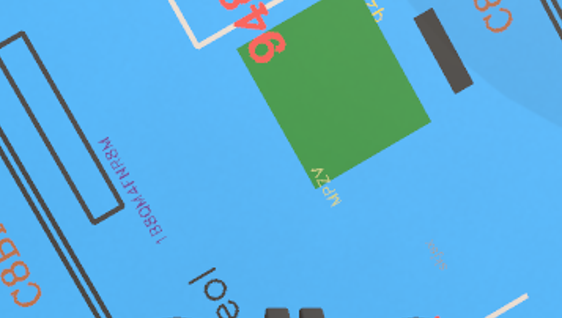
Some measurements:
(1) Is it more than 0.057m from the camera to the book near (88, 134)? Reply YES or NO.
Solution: YES.
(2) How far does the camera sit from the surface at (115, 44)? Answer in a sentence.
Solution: The surface at (115, 44) sits about 0.138m away.
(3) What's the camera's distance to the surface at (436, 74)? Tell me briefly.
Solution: 0.145m, roughly.
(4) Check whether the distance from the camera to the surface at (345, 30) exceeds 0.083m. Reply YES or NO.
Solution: YES.
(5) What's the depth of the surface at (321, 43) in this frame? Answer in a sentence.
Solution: I'd say 0.142m.
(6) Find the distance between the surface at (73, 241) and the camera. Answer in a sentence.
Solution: It's about 0.137m away.
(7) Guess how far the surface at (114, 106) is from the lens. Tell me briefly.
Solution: 0.138m.
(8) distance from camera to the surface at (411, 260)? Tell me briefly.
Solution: 0.145m.
